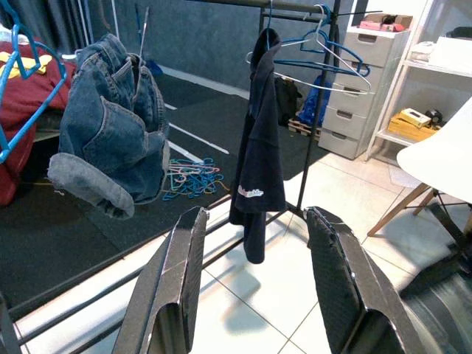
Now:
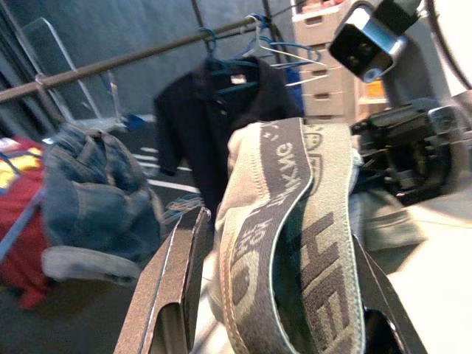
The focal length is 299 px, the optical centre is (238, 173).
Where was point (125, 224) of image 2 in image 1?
[136, 158]
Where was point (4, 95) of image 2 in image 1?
out of view
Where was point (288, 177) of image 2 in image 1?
moved
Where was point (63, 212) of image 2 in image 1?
[85, 122]
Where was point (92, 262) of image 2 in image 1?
[95, 182]
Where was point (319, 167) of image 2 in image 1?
moved
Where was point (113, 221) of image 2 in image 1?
[126, 151]
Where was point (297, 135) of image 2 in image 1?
moved
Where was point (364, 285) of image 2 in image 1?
on the gripper
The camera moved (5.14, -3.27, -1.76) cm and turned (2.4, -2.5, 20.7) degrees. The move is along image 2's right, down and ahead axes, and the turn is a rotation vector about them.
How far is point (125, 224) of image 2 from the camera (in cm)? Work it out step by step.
Same point in image 1: (136, 158)
Lens distortion: small
Without the rotation = (136, 158) rotated by (-2.4, 2.5, -20.7) degrees = (153, 205)
Parallax in x = 153 - 125 = 28 px
Pixels from centre = 153 - 238 = -85 px
Depth = (focal length * move right - pixels from centre * move ahead) / parallax = (299 * 5.14 - (-85) * (-1.76)) / 28 = (1536.86 - 149.6) / 28 = 1387.26 / 28 = 49.5 cm
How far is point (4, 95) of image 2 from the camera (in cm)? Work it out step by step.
Same point in image 1: out of view, so can't triangulate
Estimated depth: about 43.8 cm
